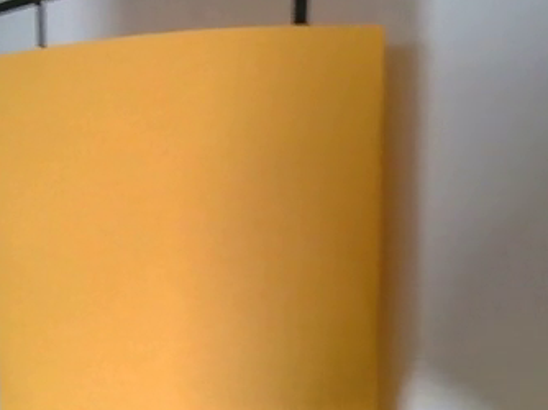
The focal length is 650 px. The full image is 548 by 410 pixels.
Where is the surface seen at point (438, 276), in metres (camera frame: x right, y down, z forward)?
(0.026, 0.011, 0.102)

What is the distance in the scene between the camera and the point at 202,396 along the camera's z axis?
11.8 cm

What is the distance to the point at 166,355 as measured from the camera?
0.122 meters

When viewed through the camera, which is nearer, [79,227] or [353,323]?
[353,323]

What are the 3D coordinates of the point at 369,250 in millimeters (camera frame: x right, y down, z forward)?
(16, 8, 107)

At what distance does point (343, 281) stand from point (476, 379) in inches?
1.03

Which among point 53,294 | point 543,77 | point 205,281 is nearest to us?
point 543,77

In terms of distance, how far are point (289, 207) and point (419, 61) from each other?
0.031 m

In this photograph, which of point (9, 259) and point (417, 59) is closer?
point (417, 59)

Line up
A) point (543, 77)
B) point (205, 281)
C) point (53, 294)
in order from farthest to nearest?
point (53, 294) > point (205, 281) > point (543, 77)

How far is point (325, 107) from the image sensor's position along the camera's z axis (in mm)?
105

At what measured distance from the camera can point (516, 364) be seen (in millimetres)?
93

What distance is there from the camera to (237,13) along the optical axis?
0.432 feet

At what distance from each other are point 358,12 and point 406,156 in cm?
2.6

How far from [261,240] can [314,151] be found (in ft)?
0.057

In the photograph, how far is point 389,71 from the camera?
0.351 feet

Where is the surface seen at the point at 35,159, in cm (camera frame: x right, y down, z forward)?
(-5.0, -0.9, 13.9)

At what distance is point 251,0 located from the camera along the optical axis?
129 mm

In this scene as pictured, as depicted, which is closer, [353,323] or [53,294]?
[353,323]

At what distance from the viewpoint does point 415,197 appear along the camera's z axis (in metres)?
0.104

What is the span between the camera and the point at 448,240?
100 millimetres

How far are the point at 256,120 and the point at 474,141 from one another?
3.5cm
